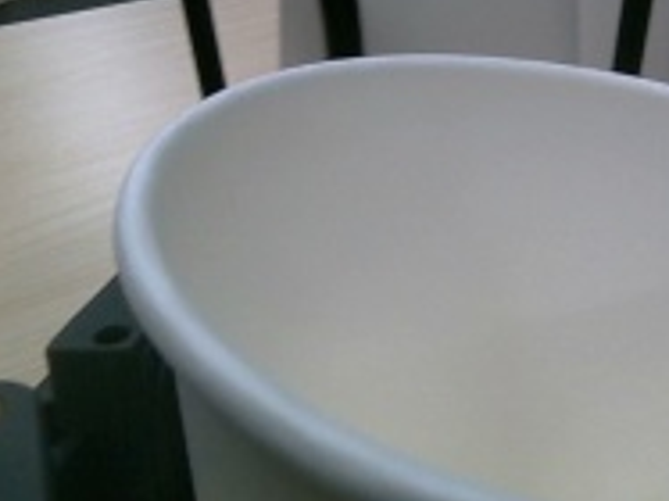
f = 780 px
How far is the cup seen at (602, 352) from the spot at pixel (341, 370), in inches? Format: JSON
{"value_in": 1.3}

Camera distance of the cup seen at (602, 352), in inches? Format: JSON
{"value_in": 3.8}

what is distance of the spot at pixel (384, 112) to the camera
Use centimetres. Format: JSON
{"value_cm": 9.2}

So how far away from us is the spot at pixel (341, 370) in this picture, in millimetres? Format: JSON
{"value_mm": 95}

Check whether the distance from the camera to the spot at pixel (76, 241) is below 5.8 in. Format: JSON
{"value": false}

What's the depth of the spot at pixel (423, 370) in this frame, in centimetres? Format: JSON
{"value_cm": 10.0}

